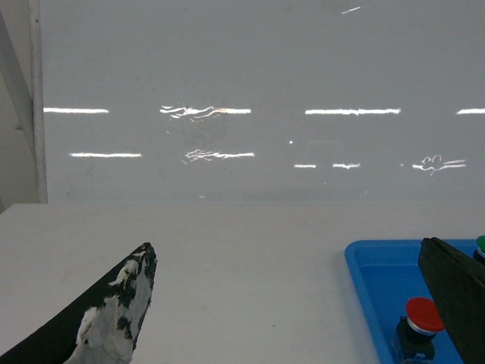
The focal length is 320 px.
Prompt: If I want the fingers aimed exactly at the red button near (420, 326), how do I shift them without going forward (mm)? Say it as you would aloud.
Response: One hundred forty-two millimetres right and two hundred six millimetres down

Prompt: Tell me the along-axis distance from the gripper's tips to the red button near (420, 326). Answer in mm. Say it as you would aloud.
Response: One hundred seventeen millimetres

